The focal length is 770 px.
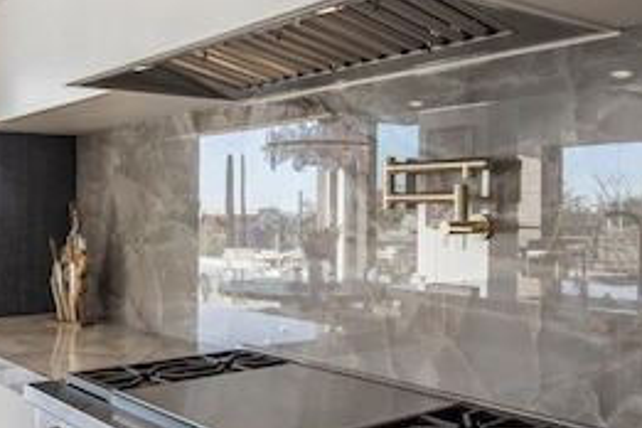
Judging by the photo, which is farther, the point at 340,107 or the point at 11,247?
the point at 11,247

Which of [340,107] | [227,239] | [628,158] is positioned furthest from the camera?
[227,239]

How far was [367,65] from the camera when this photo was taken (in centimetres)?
167

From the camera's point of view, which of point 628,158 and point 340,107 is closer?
point 628,158

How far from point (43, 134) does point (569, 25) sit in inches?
86.9

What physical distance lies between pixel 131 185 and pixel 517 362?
1.67 metres

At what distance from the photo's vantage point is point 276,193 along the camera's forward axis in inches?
81.9

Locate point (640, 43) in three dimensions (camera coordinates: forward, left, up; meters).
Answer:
(1.33, -0.52, 0.28)

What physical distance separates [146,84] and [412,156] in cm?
71

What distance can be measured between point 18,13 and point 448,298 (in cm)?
170

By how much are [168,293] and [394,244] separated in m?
1.04

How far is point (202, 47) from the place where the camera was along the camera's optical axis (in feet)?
4.93

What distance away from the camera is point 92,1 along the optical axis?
180 centimetres

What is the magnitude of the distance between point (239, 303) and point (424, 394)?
750 millimetres

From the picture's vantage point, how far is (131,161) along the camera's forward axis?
272cm

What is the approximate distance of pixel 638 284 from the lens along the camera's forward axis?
1.32 metres

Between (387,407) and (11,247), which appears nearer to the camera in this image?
(387,407)

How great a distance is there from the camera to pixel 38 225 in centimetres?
293

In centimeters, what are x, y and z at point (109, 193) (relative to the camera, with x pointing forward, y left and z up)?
(285, 80, 7)

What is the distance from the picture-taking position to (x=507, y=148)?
1510 millimetres

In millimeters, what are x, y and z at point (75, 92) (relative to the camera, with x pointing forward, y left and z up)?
(2074, 672, 328)

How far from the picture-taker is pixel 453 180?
161 centimetres

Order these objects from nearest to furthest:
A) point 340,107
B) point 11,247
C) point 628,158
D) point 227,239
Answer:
1. point 628,158
2. point 340,107
3. point 227,239
4. point 11,247
